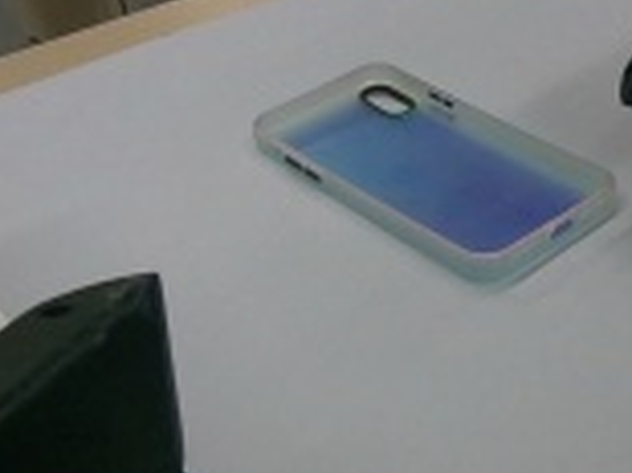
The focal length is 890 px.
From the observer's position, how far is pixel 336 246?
326 mm

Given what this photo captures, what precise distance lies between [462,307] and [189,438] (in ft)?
0.300

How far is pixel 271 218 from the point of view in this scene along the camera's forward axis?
0.346m

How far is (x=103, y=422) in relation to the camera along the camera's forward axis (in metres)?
0.083

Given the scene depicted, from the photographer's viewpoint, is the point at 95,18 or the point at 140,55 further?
the point at 95,18

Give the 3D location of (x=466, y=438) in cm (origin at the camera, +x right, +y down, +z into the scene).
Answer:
(4.2, 5.6, 24.3)

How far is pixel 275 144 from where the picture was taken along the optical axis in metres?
0.385

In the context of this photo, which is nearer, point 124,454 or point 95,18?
point 124,454

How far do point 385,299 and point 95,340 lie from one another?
0.722 feet

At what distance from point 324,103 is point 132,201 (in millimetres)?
97

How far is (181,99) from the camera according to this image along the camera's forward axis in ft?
1.442

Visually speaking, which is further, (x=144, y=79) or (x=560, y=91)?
(x=144, y=79)

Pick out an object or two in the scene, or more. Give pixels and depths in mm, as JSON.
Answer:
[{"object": "case", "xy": [442, 173], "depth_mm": 354}]

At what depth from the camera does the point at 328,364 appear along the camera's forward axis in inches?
10.89

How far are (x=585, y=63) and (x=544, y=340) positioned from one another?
0.199m

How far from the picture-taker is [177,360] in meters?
0.290

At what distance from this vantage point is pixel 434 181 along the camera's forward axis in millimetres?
349

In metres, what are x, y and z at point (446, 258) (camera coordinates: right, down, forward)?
(0.046, 0.008, 0.310)
